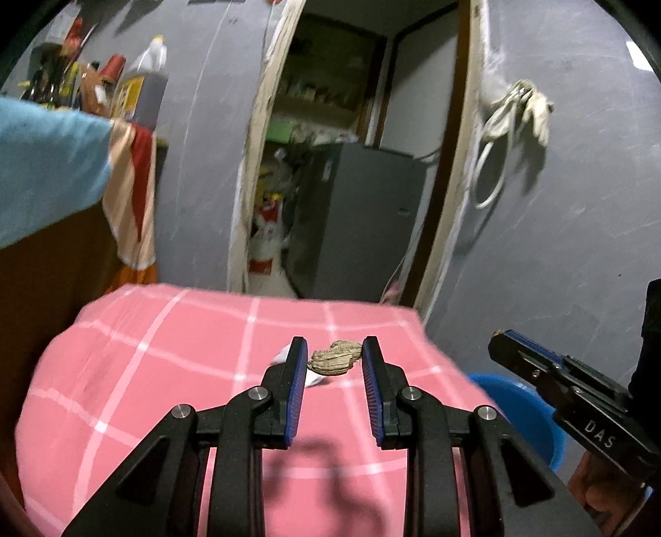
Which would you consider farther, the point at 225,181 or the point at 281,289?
the point at 281,289

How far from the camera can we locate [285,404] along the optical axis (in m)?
0.073

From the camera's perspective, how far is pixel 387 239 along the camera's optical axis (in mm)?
1248

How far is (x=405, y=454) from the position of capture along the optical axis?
16.2cm

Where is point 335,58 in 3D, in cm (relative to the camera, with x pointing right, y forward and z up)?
(3.5, 154.6, 168.6)

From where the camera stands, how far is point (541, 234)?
1.995ft

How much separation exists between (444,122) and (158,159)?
1260mm

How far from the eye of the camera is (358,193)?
109.9 cm

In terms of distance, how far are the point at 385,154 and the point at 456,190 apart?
0.395 metres

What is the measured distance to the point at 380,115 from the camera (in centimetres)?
167.2

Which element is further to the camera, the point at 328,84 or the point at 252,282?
the point at 328,84

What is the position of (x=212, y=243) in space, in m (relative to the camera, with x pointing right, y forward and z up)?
(-0.322, 0.647, 0.069)

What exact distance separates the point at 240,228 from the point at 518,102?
0.998 m

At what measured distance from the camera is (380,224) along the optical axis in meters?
1.200

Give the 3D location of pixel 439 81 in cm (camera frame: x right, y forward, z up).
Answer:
(61.1, 106.5, 106.6)

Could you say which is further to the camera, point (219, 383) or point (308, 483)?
point (219, 383)

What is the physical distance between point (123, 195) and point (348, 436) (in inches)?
18.32

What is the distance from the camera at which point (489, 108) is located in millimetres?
658

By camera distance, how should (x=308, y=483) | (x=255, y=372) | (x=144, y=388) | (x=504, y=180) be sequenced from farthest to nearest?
1. (x=504, y=180)
2. (x=255, y=372)
3. (x=144, y=388)
4. (x=308, y=483)

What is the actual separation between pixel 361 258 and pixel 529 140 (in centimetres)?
92.2

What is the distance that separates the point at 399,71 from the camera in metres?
1.438

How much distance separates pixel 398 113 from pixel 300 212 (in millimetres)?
977

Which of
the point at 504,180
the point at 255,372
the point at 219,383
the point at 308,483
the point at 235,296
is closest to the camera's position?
the point at 308,483
